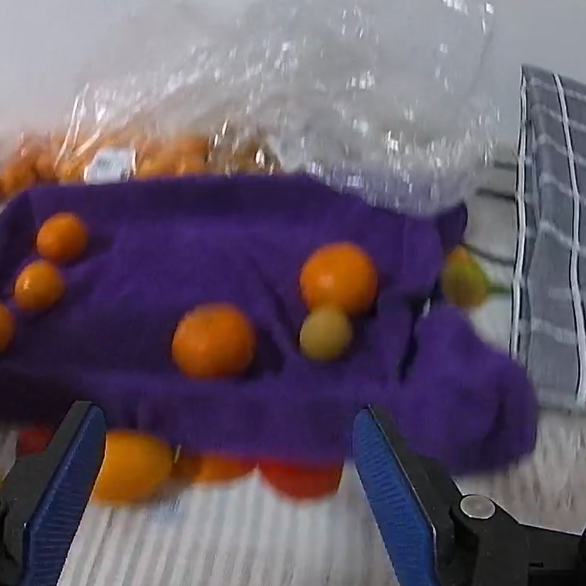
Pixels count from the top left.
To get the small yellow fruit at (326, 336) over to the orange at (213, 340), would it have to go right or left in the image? Left.
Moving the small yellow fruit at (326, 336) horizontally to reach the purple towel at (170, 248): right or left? Left.
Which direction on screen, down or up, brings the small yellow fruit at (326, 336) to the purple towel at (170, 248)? Up.
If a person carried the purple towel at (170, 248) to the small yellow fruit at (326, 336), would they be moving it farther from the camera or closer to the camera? Closer.
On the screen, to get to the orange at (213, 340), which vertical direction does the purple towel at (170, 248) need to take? Down.
